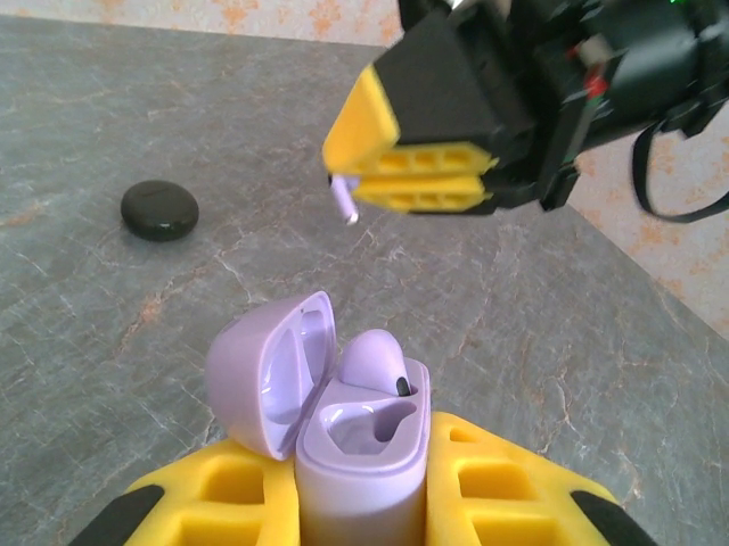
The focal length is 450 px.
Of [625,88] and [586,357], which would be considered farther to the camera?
[586,357]

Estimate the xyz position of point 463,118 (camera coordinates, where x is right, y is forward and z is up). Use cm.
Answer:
(3.5, 15.1, 5.2)

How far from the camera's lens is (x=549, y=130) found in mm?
153

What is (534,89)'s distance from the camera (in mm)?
152

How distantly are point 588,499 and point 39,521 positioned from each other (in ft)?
0.720

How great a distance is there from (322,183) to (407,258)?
10.7 centimetres

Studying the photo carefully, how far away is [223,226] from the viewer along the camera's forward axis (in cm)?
33.5

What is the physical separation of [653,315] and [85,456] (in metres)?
0.555

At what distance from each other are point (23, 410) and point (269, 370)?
20.6cm

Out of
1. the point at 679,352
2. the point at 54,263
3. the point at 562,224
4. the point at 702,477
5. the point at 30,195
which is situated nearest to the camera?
the point at 54,263

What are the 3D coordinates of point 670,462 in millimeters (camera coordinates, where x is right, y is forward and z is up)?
(253, 360, -153)

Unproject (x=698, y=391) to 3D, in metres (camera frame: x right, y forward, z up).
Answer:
(0.340, 0.444, -0.118)

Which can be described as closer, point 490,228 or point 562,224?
point 490,228

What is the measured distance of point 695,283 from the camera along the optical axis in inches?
23.25

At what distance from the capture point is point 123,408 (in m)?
0.226

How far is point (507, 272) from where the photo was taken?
447 mm

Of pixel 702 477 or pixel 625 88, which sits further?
pixel 702 477

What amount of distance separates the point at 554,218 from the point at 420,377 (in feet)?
1.786

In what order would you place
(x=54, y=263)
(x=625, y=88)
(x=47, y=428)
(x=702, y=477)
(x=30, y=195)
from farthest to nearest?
(x=702, y=477), (x=30, y=195), (x=54, y=263), (x=47, y=428), (x=625, y=88)

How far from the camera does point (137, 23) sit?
18.82 inches

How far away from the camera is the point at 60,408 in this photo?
21.5 cm

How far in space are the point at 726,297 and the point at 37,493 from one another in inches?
28.42

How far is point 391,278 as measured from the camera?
37.2 cm
